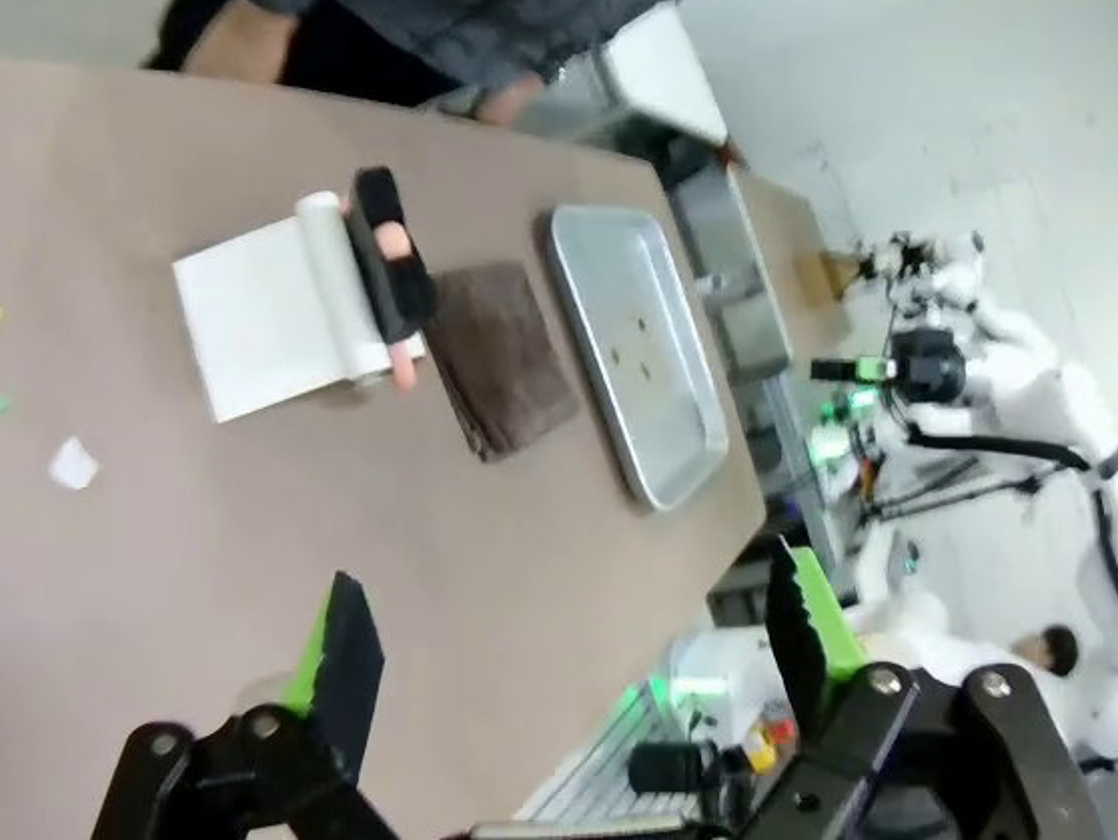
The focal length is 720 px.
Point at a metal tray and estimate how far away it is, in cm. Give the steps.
Position in the image: (616, 267)
Edge pixels: (594, 206), (690, 493)
Span in pixels = sqrt((690 - 594)^2 + (493 - 206)^2) = 303 px
Physical span ≈ 37.4 cm
Distance = focal length * physical span / span in pixels = 720 * 37.4 / 303 = 88.9 cm
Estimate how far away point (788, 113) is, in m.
4.084
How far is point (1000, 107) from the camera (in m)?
3.325
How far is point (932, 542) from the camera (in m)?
3.840
